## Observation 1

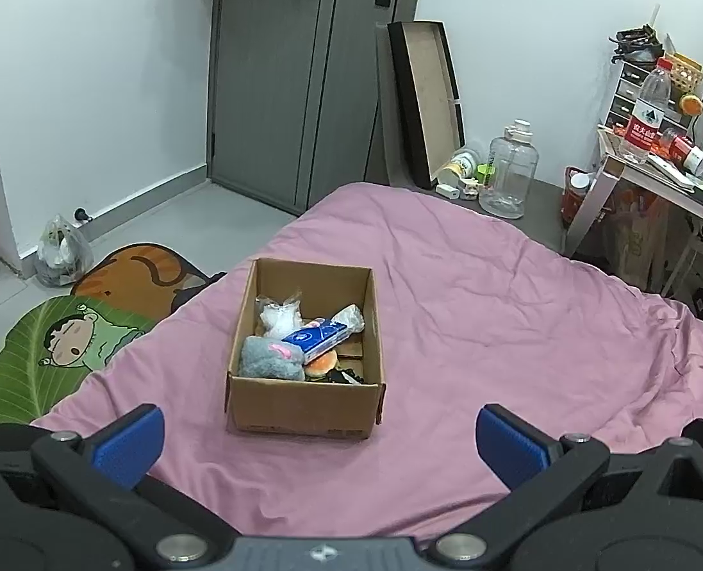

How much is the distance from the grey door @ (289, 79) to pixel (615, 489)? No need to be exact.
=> 1662mm
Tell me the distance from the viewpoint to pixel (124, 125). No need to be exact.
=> 1409mm
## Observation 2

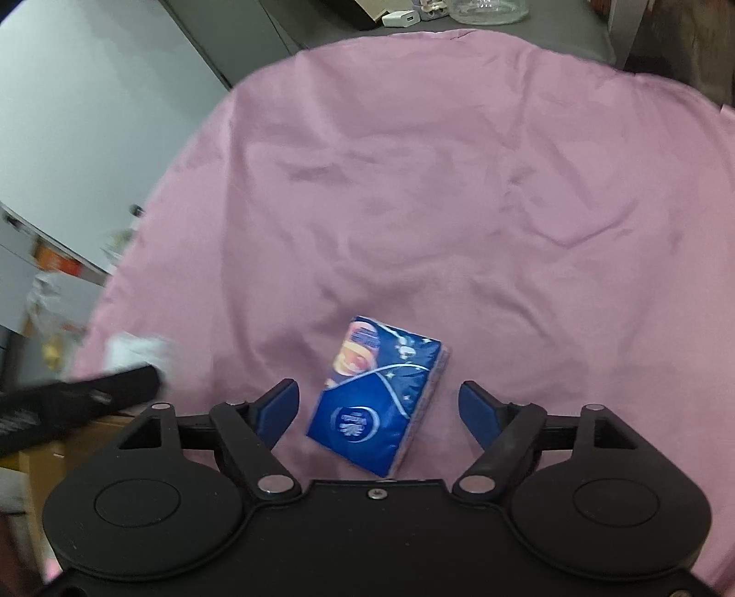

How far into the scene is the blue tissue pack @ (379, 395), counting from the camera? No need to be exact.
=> 156mm
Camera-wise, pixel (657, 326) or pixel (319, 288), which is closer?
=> pixel (657, 326)
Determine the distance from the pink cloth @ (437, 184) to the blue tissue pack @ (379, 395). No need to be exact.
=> 134mm
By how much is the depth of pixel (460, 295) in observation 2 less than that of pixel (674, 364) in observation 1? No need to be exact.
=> 484mm
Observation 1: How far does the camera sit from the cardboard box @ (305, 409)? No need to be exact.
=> 464mm
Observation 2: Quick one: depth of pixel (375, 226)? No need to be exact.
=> 210mm
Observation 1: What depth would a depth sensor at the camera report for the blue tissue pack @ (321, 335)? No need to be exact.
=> 549mm
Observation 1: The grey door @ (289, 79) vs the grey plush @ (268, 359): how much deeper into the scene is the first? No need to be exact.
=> 1078mm
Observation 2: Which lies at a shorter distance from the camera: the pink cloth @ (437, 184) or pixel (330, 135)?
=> the pink cloth @ (437, 184)
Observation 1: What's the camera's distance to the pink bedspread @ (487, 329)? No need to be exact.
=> 677mm
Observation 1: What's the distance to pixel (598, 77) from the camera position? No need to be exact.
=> 1085mm
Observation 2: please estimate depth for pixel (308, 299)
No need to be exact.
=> 207mm
